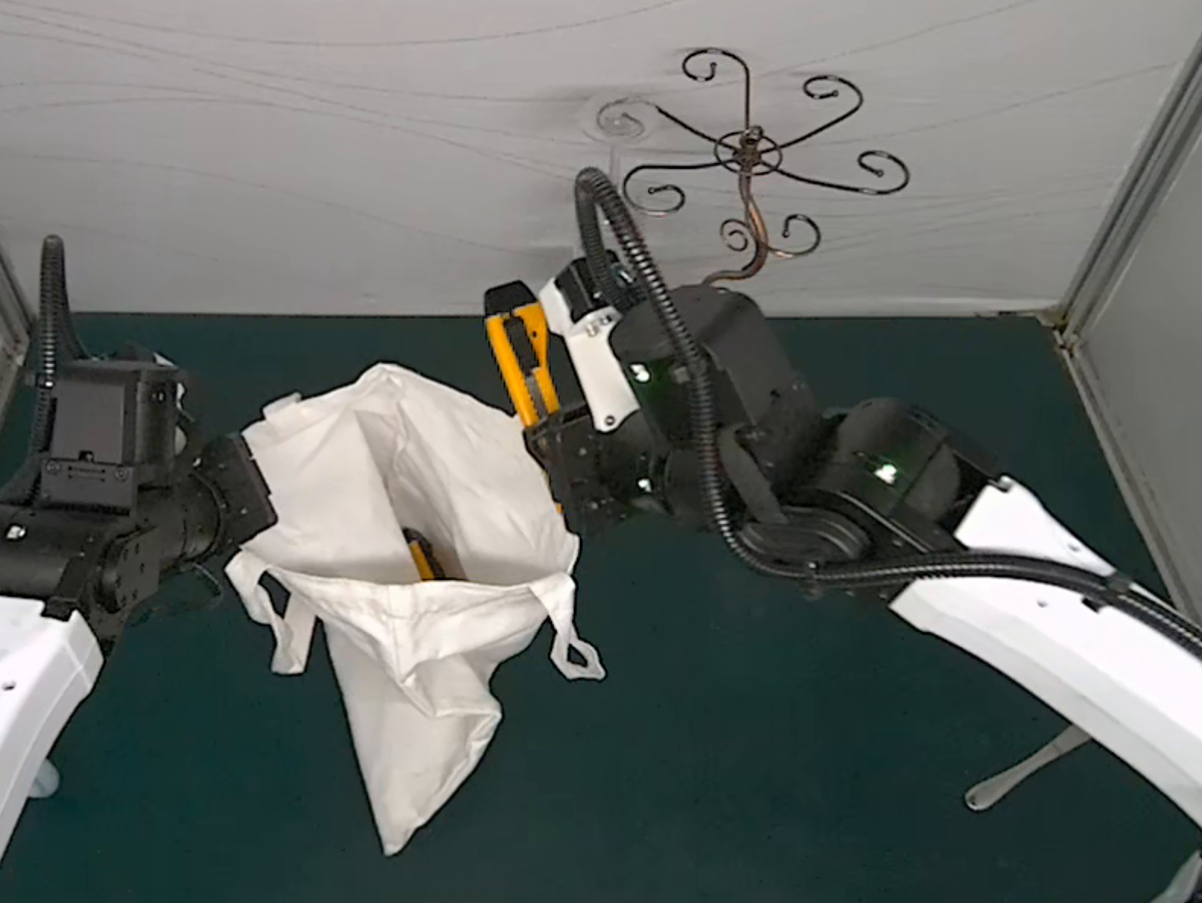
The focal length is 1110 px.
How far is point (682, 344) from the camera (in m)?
0.479
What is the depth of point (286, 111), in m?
1.087
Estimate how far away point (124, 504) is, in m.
0.584
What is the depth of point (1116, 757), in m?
0.469
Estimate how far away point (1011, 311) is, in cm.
128.2
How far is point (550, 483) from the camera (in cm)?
62.4
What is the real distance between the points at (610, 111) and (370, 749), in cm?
56.2
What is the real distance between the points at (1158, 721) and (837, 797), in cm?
50.0
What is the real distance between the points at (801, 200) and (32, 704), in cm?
67.5
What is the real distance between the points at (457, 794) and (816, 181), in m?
0.563
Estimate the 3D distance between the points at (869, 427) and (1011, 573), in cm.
8.5
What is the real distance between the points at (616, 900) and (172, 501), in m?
0.467
